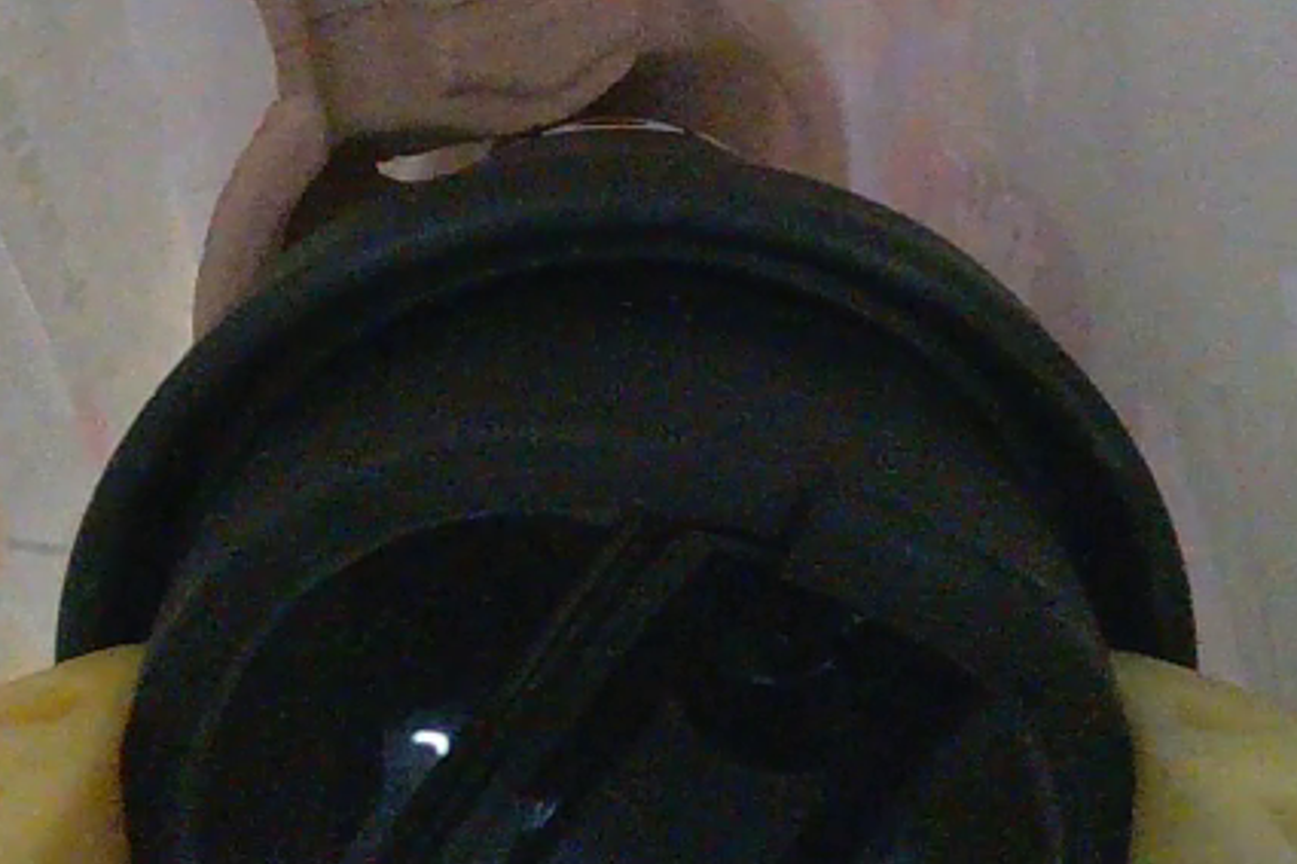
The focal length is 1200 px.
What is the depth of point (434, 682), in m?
0.079
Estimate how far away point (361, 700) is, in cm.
7.8
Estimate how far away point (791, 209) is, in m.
0.081
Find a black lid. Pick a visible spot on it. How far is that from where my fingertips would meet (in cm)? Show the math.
Where the fingertips would meet: at (630, 719), depth ≈ 9.4 cm
Black lid: at (630, 563), depth ≈ 7.2 cm
Ahead = object depth - fingertip depth = 7.2 - 9.4 = -2.2 cm
Right of the fingertips ≈ 0.0 cm
Down from the fingertips ≈ -1.7 cm
Total distance = √(ahead² + right² + down²) = √((-2.2)² + 0.0² + (-1.7)²) = 2.8 cm
